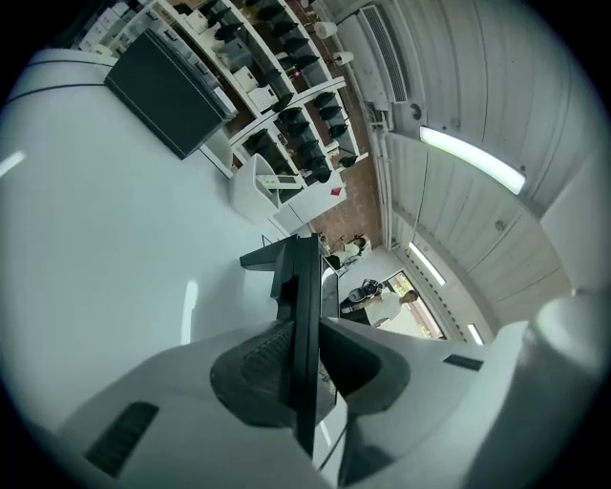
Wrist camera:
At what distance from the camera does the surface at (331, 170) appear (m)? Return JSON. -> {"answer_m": 1.859}
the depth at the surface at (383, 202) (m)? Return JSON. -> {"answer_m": 3.372}
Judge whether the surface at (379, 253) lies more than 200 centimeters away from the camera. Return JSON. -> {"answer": true}
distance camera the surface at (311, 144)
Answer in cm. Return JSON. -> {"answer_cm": 151.3}
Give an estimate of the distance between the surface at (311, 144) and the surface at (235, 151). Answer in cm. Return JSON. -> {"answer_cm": 89.4}
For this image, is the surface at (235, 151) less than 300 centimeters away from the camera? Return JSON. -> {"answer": true}
